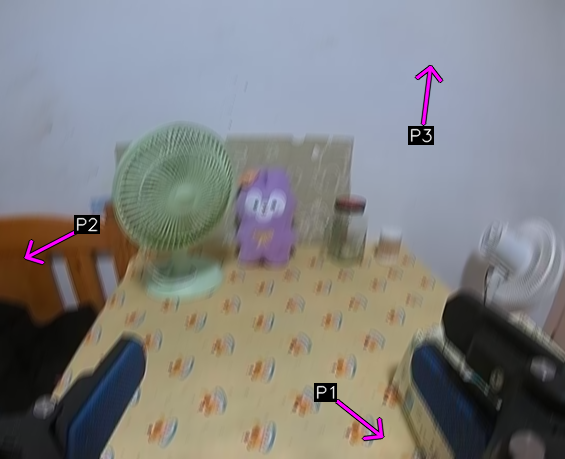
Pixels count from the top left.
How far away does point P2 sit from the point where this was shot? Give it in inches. 28.7
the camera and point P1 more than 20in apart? No.
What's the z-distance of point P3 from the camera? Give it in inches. 28.5
